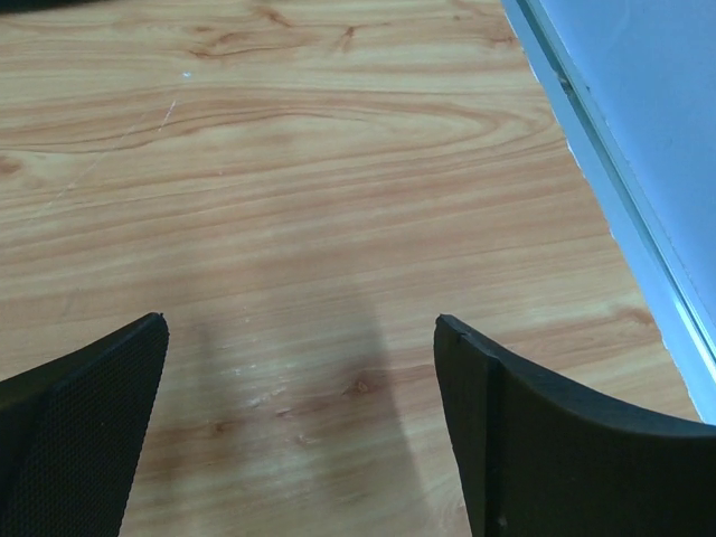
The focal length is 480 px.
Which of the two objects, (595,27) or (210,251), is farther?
(595,27)

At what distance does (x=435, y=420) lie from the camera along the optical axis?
187 millimetres

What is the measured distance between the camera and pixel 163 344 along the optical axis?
142 mm

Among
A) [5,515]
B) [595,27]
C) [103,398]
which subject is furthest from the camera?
[595,27]

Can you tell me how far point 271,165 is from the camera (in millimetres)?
207

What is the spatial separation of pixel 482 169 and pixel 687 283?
0.181 m

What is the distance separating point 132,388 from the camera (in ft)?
0.387

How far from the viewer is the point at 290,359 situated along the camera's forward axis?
17.9 cm

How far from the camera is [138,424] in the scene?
122mm

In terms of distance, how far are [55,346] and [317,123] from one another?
0.466 feet

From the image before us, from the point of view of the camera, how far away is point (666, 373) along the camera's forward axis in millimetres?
228

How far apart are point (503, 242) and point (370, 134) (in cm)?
7.9

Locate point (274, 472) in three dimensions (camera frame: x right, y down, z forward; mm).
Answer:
(-29, 70, 163)

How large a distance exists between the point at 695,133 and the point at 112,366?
32.9 centimetres

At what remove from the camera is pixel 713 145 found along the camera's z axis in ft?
0.938

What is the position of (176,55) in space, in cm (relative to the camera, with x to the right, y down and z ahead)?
(-8.3, -9.7, 21.2)

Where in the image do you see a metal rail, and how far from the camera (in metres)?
(640, 223), 0.317 metres
